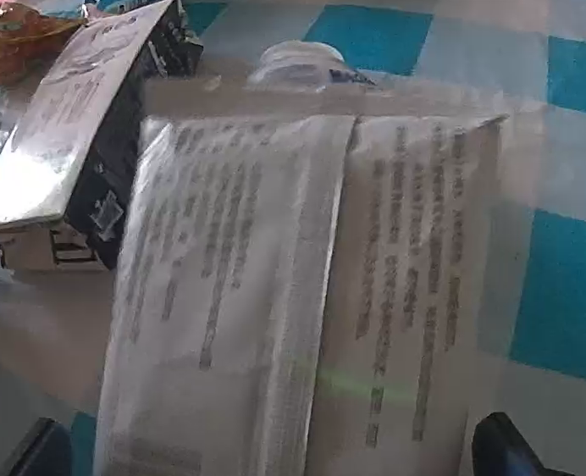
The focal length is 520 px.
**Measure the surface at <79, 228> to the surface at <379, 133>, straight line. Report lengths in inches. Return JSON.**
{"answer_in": 4}

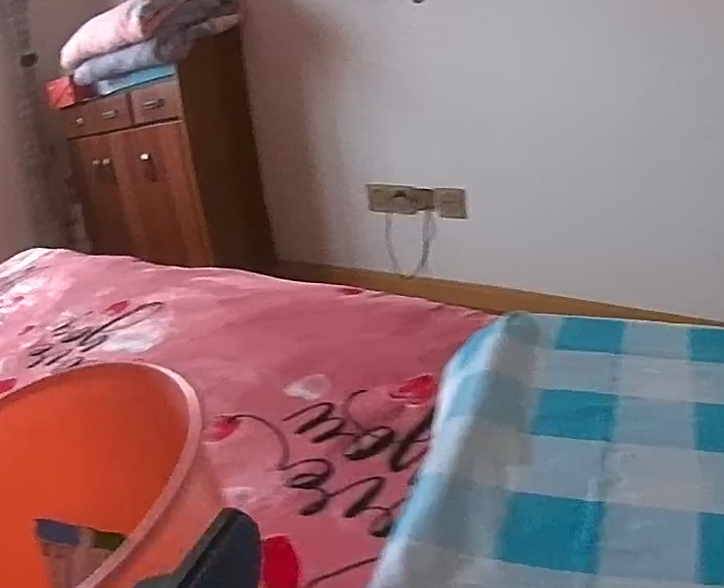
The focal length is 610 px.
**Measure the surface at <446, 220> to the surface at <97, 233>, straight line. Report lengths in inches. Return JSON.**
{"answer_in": 62}

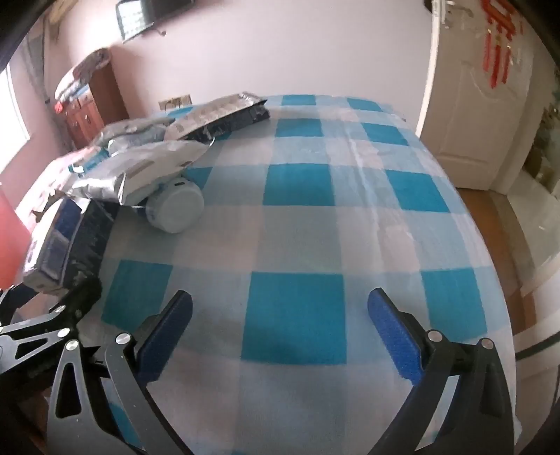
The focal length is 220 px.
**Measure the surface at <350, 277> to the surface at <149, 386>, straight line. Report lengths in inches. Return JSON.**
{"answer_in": 5}

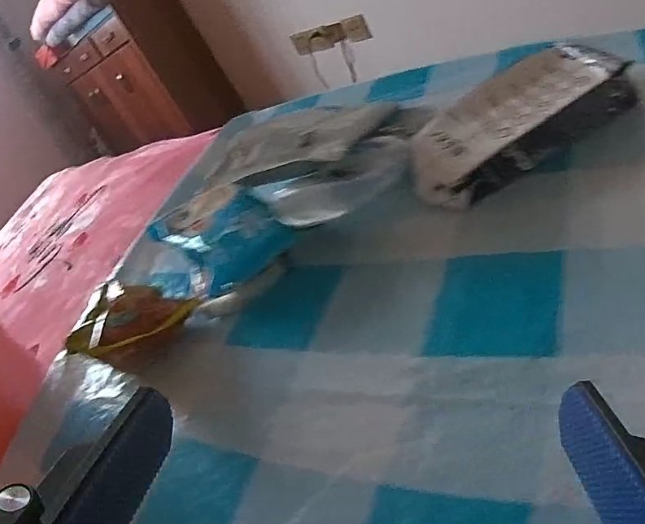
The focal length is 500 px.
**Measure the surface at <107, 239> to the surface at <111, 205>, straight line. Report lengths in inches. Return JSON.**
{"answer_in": 5}

